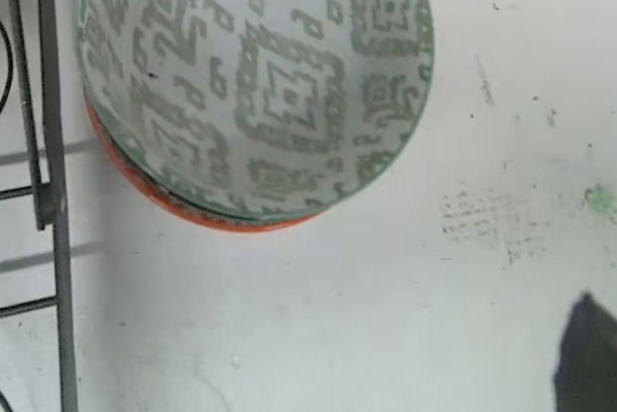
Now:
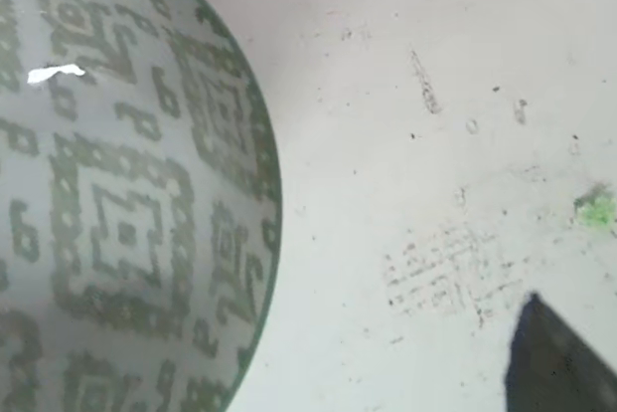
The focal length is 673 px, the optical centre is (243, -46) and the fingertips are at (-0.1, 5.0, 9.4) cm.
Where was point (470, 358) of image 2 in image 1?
[500, 285]
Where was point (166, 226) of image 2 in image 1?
[320, 94]
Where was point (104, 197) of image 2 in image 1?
[275, 71]
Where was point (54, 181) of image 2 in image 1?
[241, 52]
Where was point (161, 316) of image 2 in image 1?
[318, 144]
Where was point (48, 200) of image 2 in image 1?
[236, 63]
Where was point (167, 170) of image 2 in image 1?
[325, 59]
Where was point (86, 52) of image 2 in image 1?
out of view
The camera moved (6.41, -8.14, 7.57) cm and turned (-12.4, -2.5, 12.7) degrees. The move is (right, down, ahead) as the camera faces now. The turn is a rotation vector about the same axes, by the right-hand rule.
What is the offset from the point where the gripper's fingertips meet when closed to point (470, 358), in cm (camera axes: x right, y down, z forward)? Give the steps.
In image 1: (500, 285)
Lens distortion: small
Without the rotation = (500, 285) rotated by (12.4, 2.5, -12.7) degrees = (563, 62)
Shift in y = 62 - 358 = -296 px
Pixels from centre = 62 - (-46) = 108 px
Depth = (focal length * move down - pixels from centre * move ahead) / shift = (673 * (-8.14) - 108 * 7.57) / (-296) = (-5478.22 - 817.56) / (-296) = -6295.78 / (-296) = 21.3 cm
Right of the camera: about 7.2 cm
Down from the camera: about 12.0 cm
Offset = (right, down, depth) - fingertips = (7.2, 12.0, 21.3) - (-0.1, 5.0, 9.4) = (7.3, 7.0, 11.9) cm
Between the fingers? no
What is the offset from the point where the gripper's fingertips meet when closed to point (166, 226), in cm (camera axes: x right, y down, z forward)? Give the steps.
In image 1: (320, 94)
Lens distortion: small
Without the rotation = (320, 94) rotated by (12.4, 2.5, -12.7) degrees = (361, -75)
Shift in y = -75 - 226 = -301 px
Pixels from centre = -75 - (-46) = -29 px
Depth = (focal length * move down - pixels from centre * move ahead) / shift = (673 * (-8.14) - (-29) * 7.57) / (-301) = (-5478.22 - (-219.53)) / (-301) = -5258.69 / (-301) = 17.5 cm
Right of the camera: about -2.0 cm
Down from the camera: about 6.6 cm
Offset = (right, down, depth) - fingertips = (-2.0, 6.6, 17.5) - (-0.1, 5.0, 9.4) = (-1.9, 1.6, 8.1) cm
Between the fingers? no
